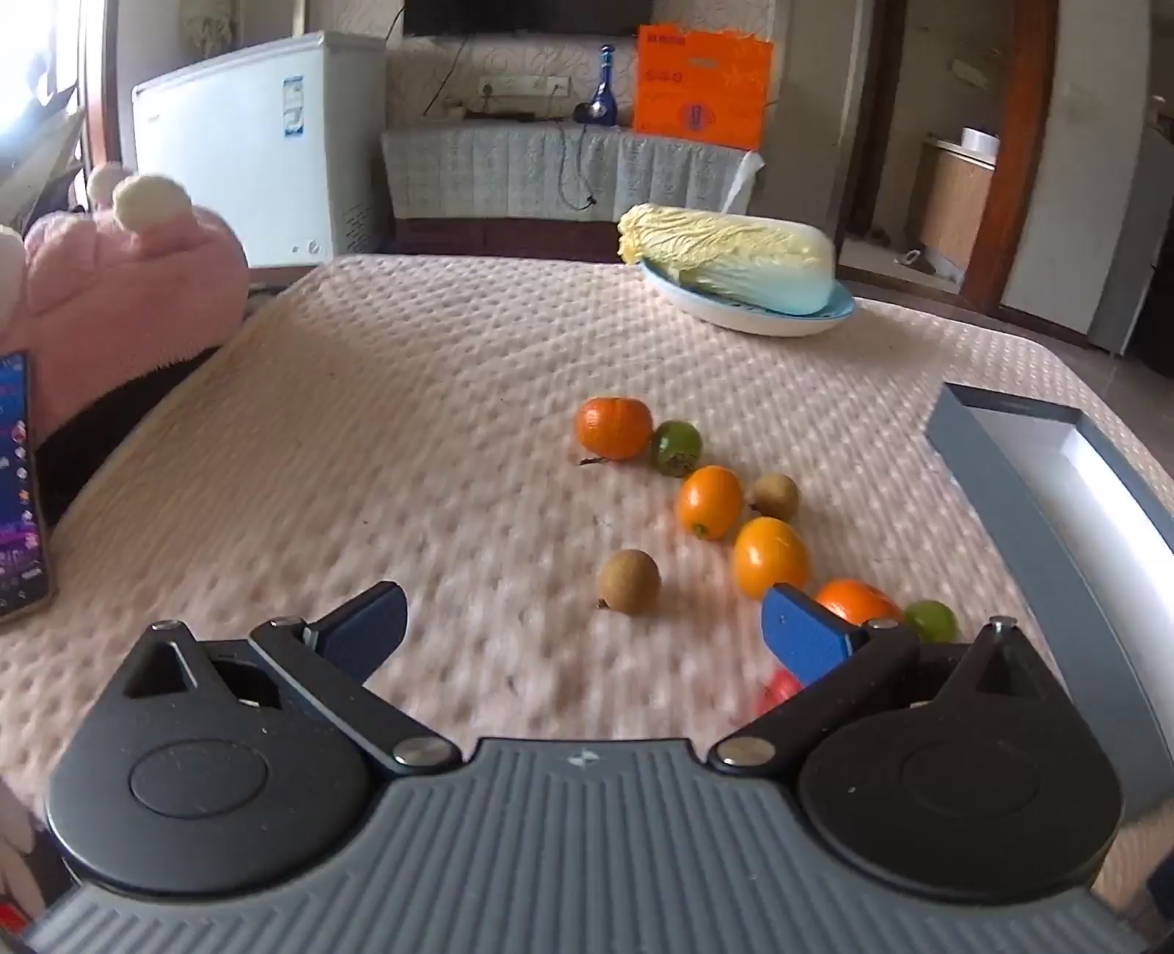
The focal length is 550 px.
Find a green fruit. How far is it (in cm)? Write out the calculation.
Position in the image: (674, 442)
Endpoints: (671, 475), (681, 421)
Size in pixels = √((681 - 671)² + (475 - 421)²) = 55 px
True size ≈ 2.8 cm
Depth = focal length × true size / size in pixels = 550 × 2.8 / 55 = 28.0 cm
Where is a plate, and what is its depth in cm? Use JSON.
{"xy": [715, 310], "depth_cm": 40.5}
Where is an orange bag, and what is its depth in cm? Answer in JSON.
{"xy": [698, 84], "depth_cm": 134.0}
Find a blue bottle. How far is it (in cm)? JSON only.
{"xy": [601, 111], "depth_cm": 161.8}
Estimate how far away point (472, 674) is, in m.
0.186
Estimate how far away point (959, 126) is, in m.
2.433
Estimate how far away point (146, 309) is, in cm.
25.8
